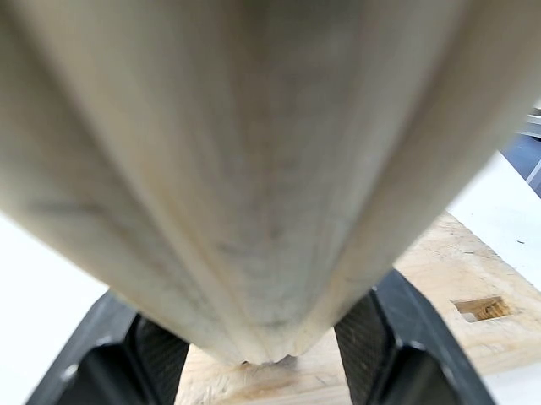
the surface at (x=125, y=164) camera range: 4 cm.
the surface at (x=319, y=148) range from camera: 4 cm.
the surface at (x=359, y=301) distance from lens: 7 cm.
